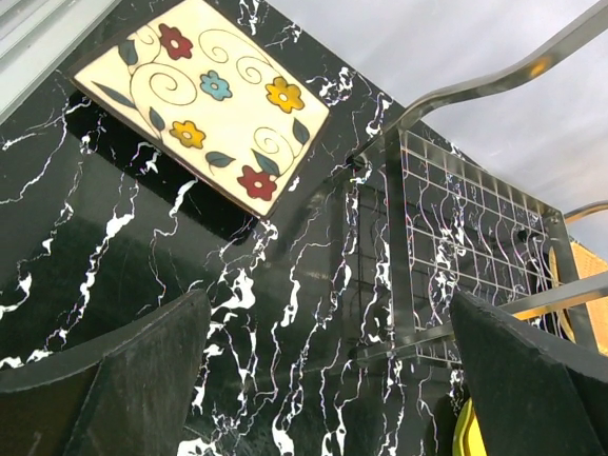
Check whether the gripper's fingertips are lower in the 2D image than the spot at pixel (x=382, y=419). no
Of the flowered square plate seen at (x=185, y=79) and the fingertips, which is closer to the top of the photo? the flowered square plate seen at (x=185, y=79)
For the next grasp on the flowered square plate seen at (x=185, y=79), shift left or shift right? left
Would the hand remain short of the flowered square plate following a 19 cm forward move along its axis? yes
